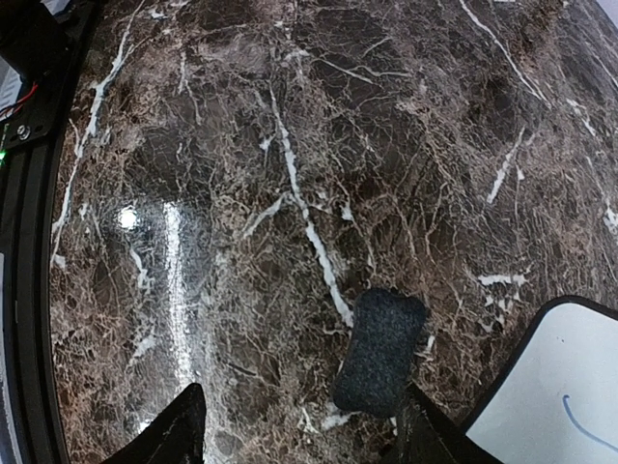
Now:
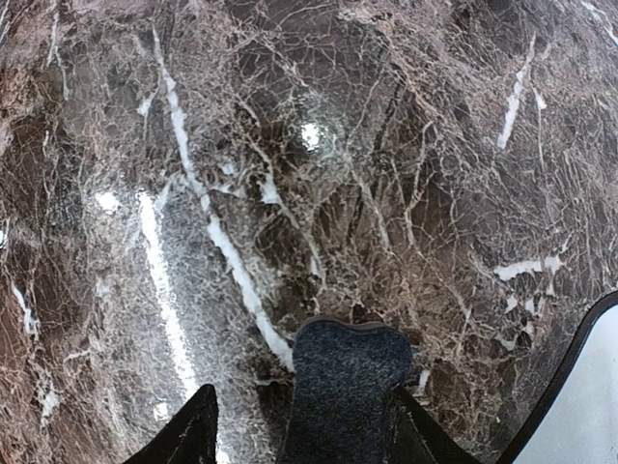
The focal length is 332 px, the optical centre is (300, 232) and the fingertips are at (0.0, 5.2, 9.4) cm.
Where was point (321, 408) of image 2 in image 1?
[371, 341]
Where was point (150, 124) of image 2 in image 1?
[269, 157]
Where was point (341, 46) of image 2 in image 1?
[396, 128]
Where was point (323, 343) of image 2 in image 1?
[377, 299]
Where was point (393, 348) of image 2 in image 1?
[416, 307]
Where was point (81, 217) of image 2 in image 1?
[209, 209]
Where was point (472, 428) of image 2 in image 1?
[462, 385]
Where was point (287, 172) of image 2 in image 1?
[358, 202]
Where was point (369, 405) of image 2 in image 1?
[399, 342]
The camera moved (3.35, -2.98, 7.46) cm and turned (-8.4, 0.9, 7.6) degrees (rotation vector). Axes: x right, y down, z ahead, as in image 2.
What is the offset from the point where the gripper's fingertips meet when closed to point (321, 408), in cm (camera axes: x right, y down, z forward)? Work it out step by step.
In image 1: (371, 341)
Lens distortion: too large to triangulate
Depth ≈ 9.7 cm
Right of the camera ≈ 0.7 cm
Down from the camera ≈ 5.7 cm
Offset = (right, down, depth) - fingertips = (0.7, 5.7, 9.7) - (0.0, 5.2, 9.4) = (0.7, 0.5, 0.3) cm
Between the fingers? yes
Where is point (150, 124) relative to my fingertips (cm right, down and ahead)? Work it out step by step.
In image 1: (269, 157)
Lens distortion: too large to triangulate
Depth ≈ 12.9 cm
Right of the camera ≈ -6.5 cm
Down from the camera ≈ -4.7 cm
Offset = (right, down, depth) - fingertips = (-6.5, -4.7, 12.9) - (0.0, 5.2, 9.4) = (-6.5, -9.9, 3.5) cm
Between the fingers? no
